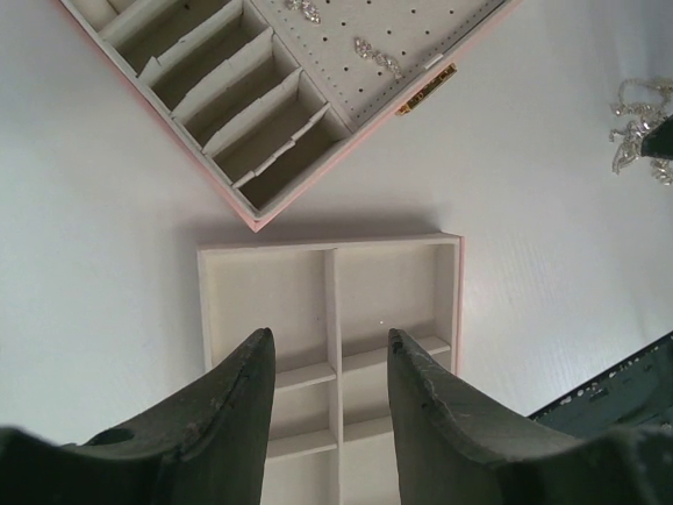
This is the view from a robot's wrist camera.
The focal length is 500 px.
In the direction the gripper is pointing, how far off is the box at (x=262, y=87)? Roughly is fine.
Around 15 centimeters to go.
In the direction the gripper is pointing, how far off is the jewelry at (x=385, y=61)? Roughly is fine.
Around 15 centimeters to go.
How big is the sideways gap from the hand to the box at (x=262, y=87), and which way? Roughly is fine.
Estimate: 3 centimeters to the left.
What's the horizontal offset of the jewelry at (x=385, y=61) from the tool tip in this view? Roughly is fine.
Close to 3 centimeters to the right.
